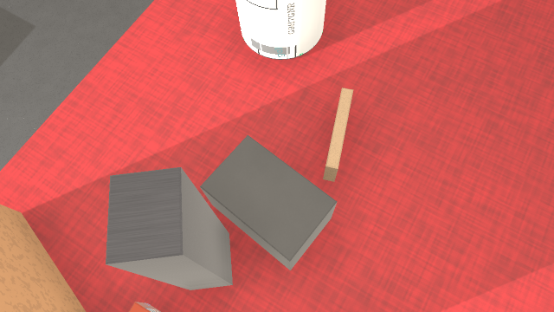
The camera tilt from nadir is 23°.
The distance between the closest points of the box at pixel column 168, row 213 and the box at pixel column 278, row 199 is 0.8 cm.
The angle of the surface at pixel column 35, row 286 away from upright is 0°.
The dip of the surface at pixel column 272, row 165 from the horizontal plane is 0°.
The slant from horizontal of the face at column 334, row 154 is 0°.
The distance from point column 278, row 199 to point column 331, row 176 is 5.9 cm.
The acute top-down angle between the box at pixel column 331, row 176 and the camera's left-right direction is 76°.
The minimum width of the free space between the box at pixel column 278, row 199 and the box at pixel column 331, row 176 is 2.1 cm.
